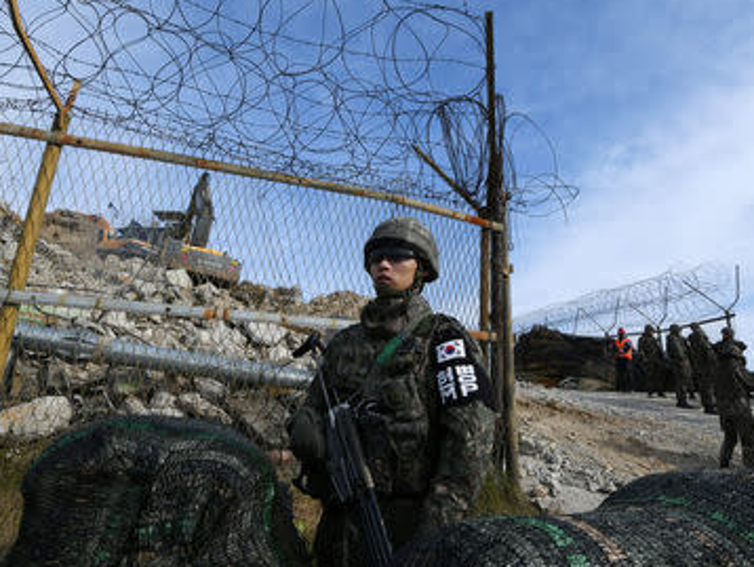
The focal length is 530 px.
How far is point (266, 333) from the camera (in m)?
4.27
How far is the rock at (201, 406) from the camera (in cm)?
359.4
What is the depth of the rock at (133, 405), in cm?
350.2
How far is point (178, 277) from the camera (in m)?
5.39
